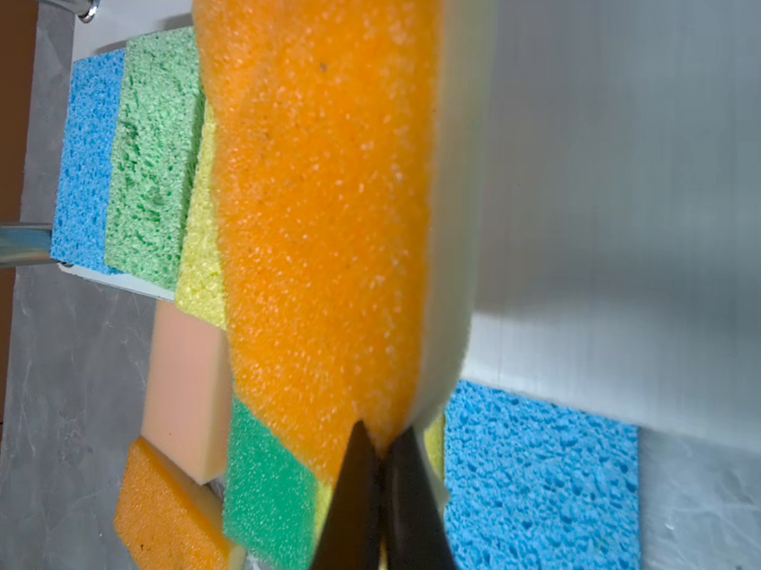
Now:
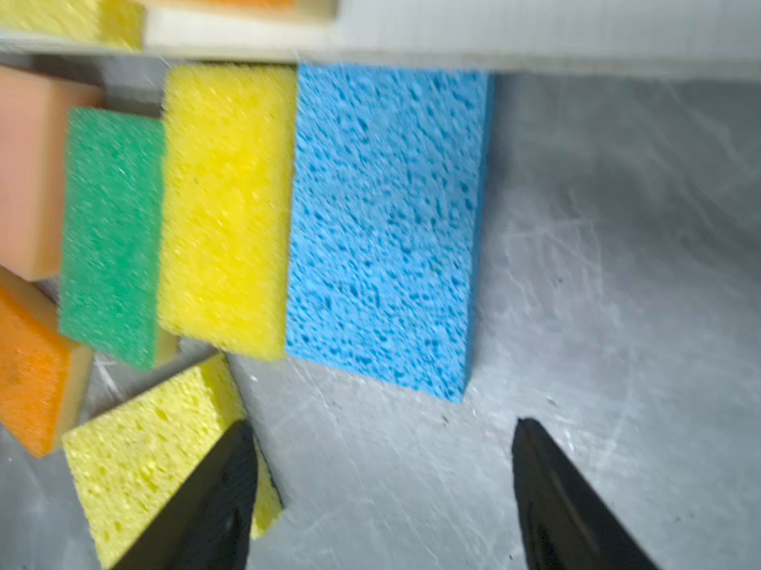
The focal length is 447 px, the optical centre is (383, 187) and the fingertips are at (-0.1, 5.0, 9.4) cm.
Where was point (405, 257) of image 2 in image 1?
[566, 527]
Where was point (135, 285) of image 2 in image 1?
[295, 502]
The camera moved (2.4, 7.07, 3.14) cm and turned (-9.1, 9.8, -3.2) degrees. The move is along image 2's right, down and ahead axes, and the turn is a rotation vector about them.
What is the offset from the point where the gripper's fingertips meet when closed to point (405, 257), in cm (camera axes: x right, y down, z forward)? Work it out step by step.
In image 1: (566, 527)
Lens distortion: small, but non-square pixels can throw off triangulation
Depth ≈ 16.5 cm
Right of the camera ≈ 0.8 cm
Down from the camera ≈ 2.4 cm
From the fingertips = (right, down, depth) - fingertips = (0.8, 2.4, 16.5) - (-0.1, 5.0, 9.4) = (0.9, -2.6, 7.1) cm
Would the fingertips close on that exact spot? no
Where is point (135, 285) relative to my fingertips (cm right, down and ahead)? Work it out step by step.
In image 1: (295, 502)
Lens distortion: small, but non-square pixels can throw off triangulation
Depth ≈ 21.7 cm
Right of the camera ≈ -12.0 cm
Down from the camera ≈ 4.4 cm
From the fingertips = (right, down, depth) - fingertips = (-12.0, 4.4, 21.7) - (-0.1, 5.0, 9.4) = (-11.9, -0.6, 12.3) cm
Would the fingertips close on that exact spot? no
